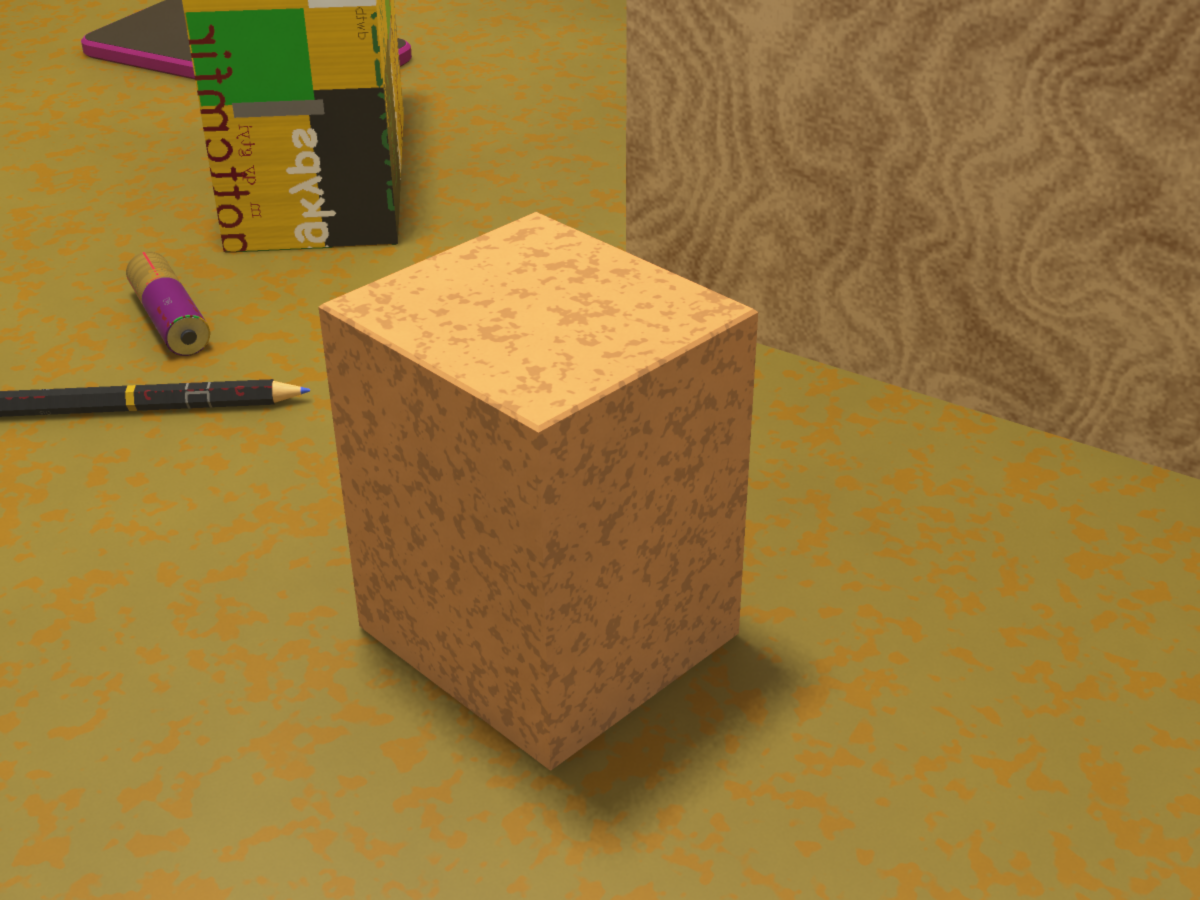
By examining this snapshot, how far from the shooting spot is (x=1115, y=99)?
0.38 metres

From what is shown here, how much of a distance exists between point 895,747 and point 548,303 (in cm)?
12.5

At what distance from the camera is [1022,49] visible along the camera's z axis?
1.272 ft

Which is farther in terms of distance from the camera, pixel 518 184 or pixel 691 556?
pixel 518 184

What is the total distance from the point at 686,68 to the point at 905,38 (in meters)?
0.07

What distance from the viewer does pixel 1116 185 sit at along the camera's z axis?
39.1cm

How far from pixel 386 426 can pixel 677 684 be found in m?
0.09

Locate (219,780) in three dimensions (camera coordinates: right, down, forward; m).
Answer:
(-0.083, 0.072, 0.330)

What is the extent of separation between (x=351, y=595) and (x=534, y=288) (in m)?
0.10

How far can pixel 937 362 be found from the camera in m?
0.45

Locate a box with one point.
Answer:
(543, 474)

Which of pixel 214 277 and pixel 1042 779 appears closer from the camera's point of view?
pixel 1042 779

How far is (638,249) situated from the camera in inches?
19.29

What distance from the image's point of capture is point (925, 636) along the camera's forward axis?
0.37m

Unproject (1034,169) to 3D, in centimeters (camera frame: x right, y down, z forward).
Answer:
(11.6, -7.5, 40.2)

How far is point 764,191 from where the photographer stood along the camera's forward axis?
452mm

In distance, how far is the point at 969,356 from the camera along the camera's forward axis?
441mm

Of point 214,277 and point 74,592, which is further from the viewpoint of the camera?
point 214,277
